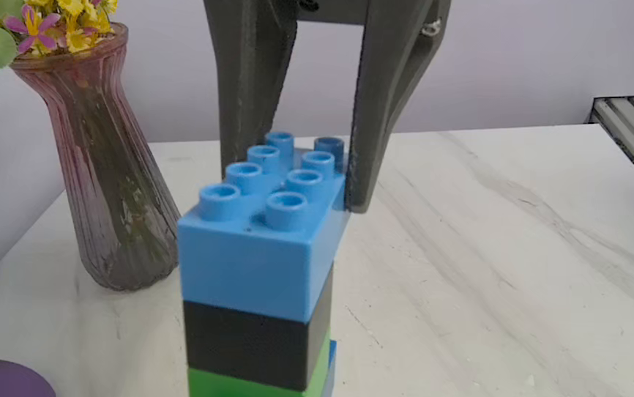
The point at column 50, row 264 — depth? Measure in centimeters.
around 52.2 centimeters
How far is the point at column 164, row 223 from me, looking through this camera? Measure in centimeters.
around 47.8 centimeters
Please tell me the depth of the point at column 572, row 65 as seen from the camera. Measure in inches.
around 28.2 inches
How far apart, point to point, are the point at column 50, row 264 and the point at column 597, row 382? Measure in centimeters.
around 51.9 centimeters
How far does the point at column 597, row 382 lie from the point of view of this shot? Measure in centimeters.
around 35.0 centimeters
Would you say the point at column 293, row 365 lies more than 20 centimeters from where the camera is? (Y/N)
N
